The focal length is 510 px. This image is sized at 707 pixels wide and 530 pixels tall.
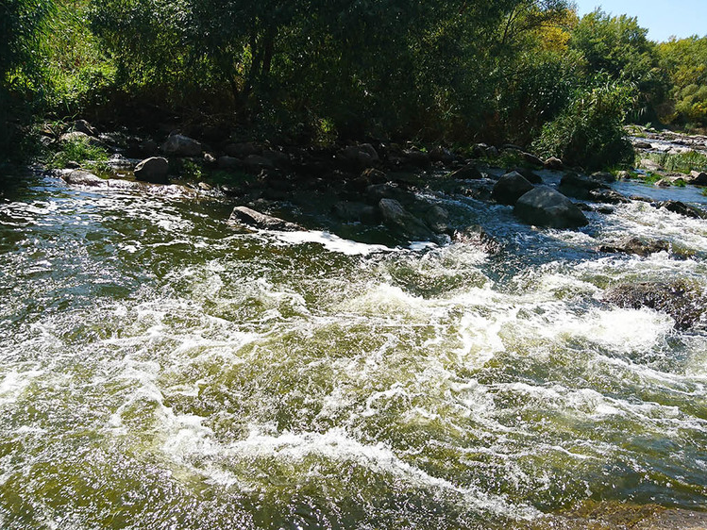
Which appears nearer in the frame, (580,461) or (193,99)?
(580,461)

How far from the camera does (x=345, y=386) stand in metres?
5.29

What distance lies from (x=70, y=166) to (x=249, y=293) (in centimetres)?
785

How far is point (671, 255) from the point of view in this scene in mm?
10593

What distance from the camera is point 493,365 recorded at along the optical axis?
19.4ft

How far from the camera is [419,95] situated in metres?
15.4

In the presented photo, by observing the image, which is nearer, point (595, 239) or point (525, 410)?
point (525, 410)

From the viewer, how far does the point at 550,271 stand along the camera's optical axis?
928 cm

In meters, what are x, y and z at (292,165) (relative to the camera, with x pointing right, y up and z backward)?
(-1.78, 2.90, -14.82)

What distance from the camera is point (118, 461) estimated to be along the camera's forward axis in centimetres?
407

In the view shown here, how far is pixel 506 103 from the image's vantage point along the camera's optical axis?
21.0 m

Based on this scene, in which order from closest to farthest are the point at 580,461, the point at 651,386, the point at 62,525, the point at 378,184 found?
the point at 62,525 → the point at 580,461 → the point at 651,386 → the point at 378,184

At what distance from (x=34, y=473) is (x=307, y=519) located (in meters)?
2.11

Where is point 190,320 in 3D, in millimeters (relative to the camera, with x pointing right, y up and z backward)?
(-2033, -688, -6358)

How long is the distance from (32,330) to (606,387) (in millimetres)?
6468

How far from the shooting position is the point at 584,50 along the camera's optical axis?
53.7 meters

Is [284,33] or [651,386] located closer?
[651,386]

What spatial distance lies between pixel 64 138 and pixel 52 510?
40.5 feet

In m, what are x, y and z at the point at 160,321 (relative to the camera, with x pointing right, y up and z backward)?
(-2.36, -0.69, -6.26)

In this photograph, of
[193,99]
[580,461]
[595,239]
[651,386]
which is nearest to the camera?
[580,461]

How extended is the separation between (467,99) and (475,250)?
8410 millimetres

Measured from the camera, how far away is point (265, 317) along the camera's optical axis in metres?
6.65

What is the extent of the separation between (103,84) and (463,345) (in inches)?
592
